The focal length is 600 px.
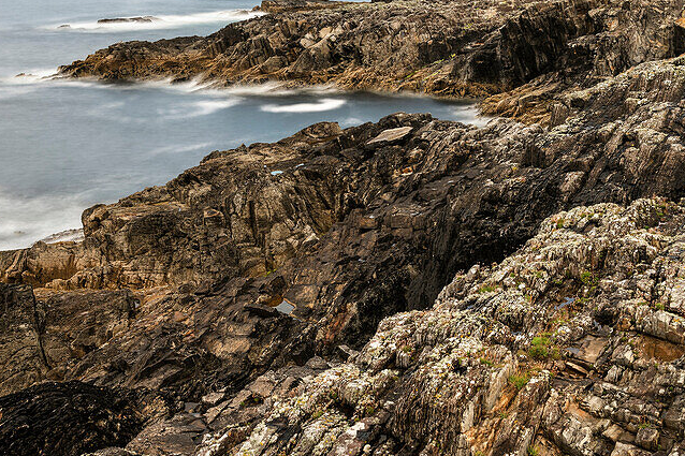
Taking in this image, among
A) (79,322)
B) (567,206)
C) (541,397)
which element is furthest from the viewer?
(79,322)

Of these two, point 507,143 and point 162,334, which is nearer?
point 162,334

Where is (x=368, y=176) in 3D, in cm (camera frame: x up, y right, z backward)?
(333, 166, -3800)

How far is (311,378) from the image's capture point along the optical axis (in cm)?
1861

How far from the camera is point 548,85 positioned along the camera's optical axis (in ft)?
193

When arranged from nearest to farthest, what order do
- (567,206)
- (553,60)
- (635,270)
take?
(635,270) → (567,206) → (553,60)

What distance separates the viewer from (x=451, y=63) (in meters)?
76.9

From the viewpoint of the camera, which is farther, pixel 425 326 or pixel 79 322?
pixel 79 322

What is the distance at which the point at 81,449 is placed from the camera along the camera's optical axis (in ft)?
63.7

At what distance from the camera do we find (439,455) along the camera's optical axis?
12849 millimetres

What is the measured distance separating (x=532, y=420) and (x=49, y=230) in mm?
43723

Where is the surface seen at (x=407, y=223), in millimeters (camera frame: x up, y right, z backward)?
(258, 3352, -31053)

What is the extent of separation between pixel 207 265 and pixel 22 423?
15.9m

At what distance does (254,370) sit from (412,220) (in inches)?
443

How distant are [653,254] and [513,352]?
18.3ft

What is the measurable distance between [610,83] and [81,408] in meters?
30.5

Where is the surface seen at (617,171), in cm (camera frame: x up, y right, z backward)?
(233, 1110, -2427)

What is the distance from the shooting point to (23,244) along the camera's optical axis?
43882 mm

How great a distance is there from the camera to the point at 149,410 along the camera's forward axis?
2205 cm

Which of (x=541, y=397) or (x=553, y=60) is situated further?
(x=553, y=60)

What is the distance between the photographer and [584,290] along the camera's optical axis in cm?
1643

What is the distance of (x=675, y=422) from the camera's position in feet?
39.0

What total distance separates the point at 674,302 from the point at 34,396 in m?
20.1
